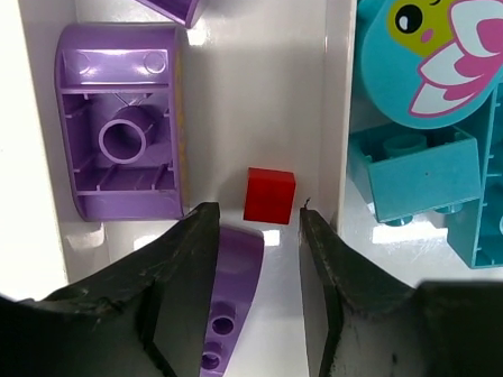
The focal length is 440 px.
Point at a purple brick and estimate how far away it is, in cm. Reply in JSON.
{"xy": [228, 297], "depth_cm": 15.0}
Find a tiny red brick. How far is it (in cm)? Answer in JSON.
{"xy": [271, 195], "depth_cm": 15.1}
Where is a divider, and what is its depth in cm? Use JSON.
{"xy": [335, 62], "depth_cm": 12.7}
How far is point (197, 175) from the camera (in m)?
0.153
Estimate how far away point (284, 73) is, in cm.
14.4
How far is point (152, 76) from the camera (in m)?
0.122
